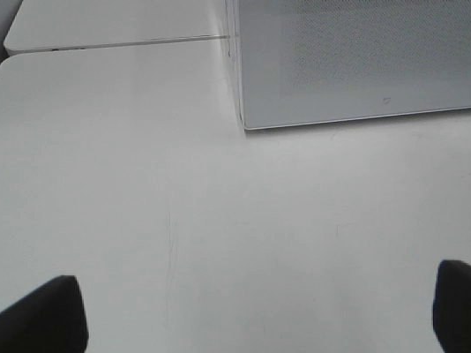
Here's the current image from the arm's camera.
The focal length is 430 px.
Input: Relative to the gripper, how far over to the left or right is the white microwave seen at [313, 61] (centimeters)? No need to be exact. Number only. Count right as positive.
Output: 6
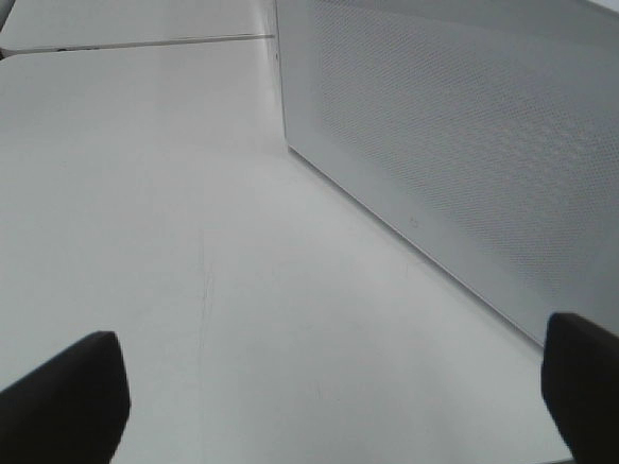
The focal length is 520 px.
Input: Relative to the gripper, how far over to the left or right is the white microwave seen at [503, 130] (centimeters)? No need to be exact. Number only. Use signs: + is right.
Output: 10
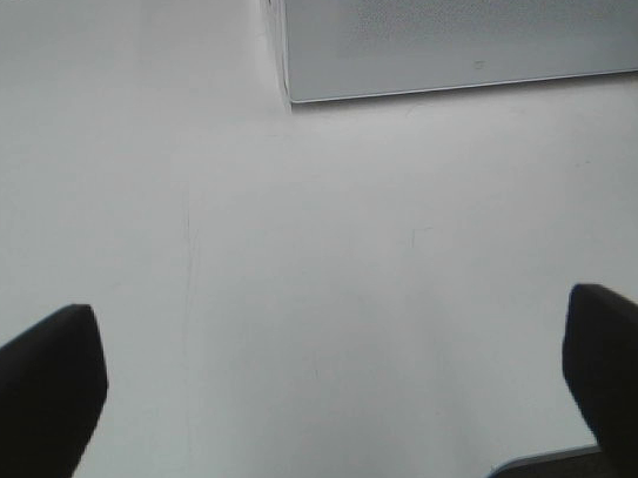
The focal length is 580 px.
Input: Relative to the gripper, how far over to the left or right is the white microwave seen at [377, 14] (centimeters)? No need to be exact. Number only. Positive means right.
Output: 4
